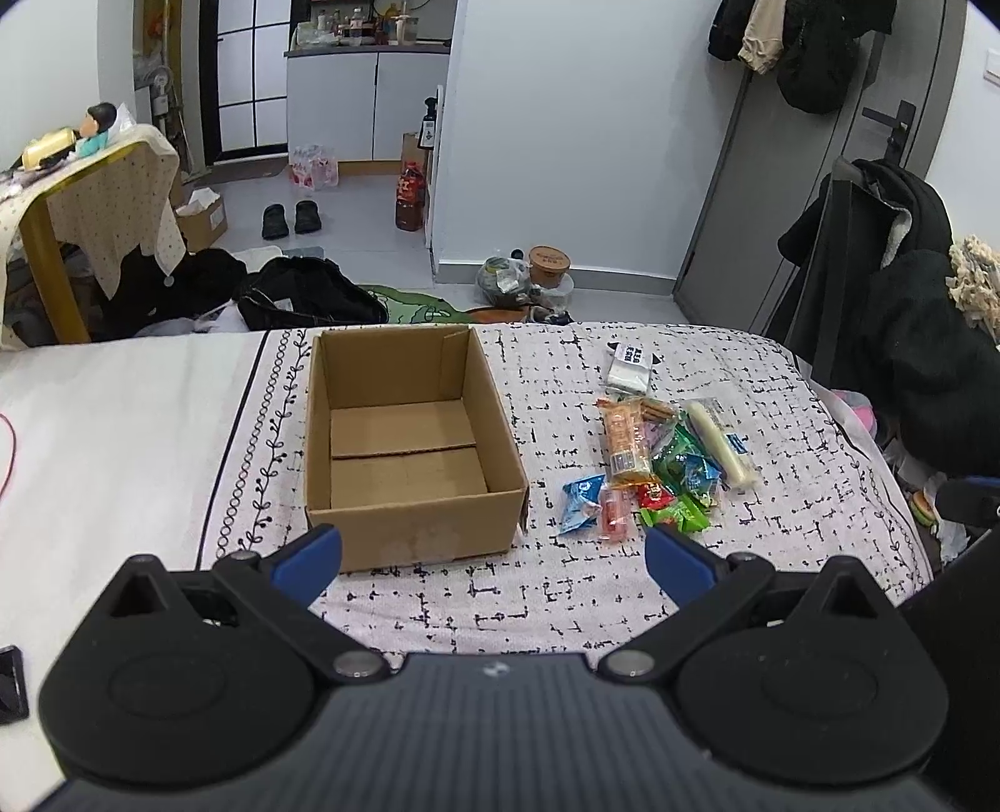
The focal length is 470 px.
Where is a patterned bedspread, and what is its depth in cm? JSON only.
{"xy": [625, 593], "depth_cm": 36.7}
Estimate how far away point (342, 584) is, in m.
0.35
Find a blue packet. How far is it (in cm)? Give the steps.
Location: (582, 500)
Opposite edges: (581, 529), (584, 477)
Size in pixels = √((584 - 581)² + (529 - 477)²) = 52 px
Physical size ≈ 4.8 cm
Depth = focal length × physical size / size in pixels = 470 × 4.8 / 52 = 43.4 cm
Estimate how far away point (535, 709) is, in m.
0.05
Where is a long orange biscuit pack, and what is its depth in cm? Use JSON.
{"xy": [625, 445], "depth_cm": 44.3}
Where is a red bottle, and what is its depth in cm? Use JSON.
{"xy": [409, 195], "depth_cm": 167.7}
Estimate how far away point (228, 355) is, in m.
0.52
